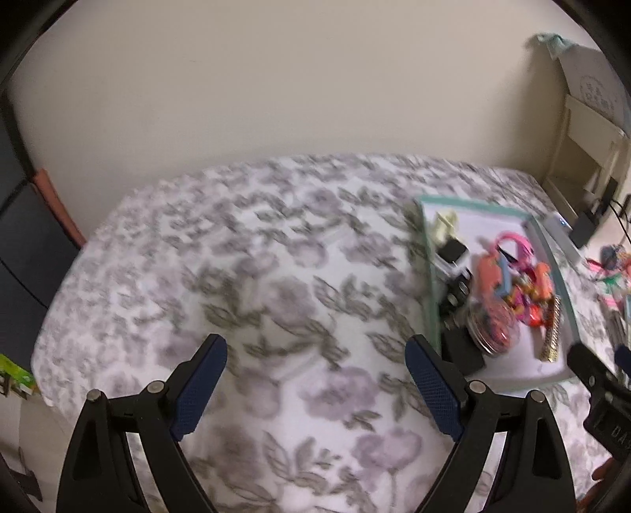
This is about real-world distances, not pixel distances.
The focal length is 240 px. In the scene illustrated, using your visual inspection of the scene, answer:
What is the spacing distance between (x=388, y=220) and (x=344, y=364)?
231mm

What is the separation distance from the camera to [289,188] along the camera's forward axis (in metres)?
0.453

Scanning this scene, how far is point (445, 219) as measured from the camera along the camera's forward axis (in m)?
0.276

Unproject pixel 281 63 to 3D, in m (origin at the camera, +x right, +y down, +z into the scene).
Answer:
(-0.071, -0.450, 0.379)

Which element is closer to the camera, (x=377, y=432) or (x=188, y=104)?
(x=377, y=432)

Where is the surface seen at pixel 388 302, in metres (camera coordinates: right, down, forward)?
(0.088, 0.037, 0.278)

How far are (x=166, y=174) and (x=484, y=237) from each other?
0.850m

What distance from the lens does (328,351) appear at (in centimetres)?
25.2

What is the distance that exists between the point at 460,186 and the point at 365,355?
382 millimetres

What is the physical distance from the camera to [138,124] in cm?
48.9

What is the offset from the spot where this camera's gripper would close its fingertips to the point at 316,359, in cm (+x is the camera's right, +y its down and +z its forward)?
(0.2, 5.9, 11.8)

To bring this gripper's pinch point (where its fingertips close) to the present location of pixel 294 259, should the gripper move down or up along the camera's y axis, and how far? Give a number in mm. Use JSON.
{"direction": "up", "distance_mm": 51}

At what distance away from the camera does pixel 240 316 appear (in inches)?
11.53

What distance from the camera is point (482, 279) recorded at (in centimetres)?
25.5

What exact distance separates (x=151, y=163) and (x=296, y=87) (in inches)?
20.60

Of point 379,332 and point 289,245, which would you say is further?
point 289,245

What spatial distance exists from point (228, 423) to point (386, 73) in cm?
64.6

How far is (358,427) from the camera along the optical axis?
0.648 feet

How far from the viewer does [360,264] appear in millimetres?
319

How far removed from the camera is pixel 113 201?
28.47 inches

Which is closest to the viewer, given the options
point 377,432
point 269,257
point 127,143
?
point 377,432

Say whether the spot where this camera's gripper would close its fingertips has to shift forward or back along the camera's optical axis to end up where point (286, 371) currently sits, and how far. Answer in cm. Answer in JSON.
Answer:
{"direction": "forward", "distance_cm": 11.4}

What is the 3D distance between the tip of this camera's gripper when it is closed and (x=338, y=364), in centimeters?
13.0

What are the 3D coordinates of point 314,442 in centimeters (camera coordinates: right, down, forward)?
(0.0, 16.5, 19.3)

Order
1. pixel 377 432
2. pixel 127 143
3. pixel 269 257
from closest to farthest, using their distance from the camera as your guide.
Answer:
pixel 377 432
pixel 269 257
pixel 127 143

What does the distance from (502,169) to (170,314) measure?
767mm

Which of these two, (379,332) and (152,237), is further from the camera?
(152,237)
